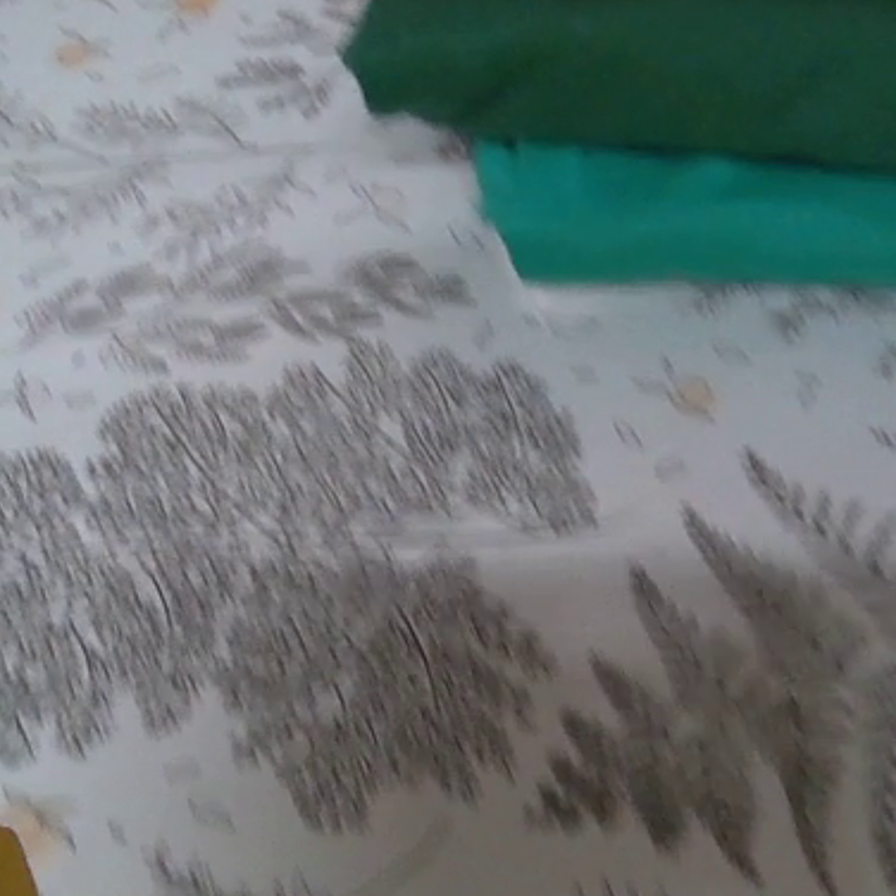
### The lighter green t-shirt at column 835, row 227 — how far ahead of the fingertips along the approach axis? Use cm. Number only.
12.7

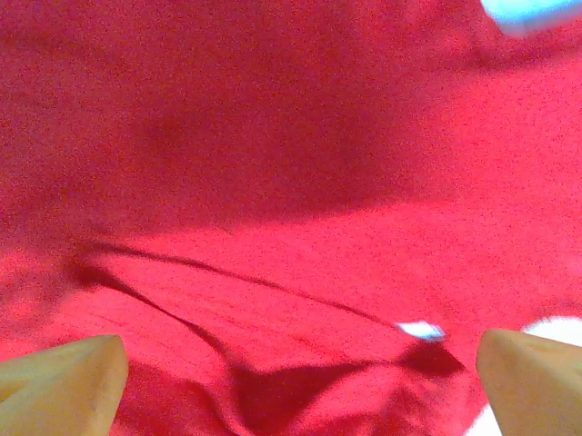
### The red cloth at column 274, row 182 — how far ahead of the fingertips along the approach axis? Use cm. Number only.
6.5

